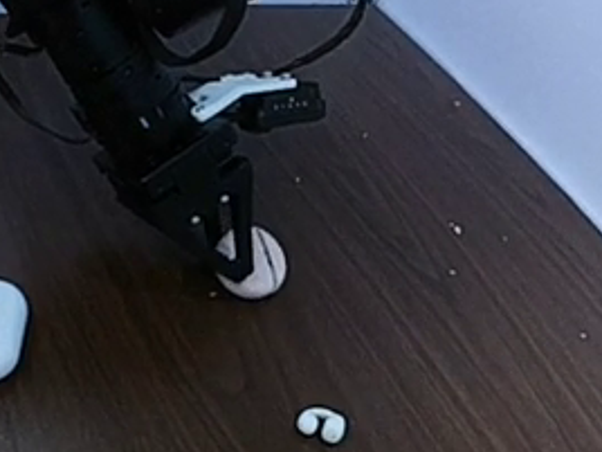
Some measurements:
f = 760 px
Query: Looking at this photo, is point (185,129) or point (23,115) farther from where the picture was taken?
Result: point (23,115)
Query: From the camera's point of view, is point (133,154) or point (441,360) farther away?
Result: point (441,360)
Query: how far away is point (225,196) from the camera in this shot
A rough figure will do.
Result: 461 millimetres
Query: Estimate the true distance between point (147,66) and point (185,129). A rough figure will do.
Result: 43 millimetres
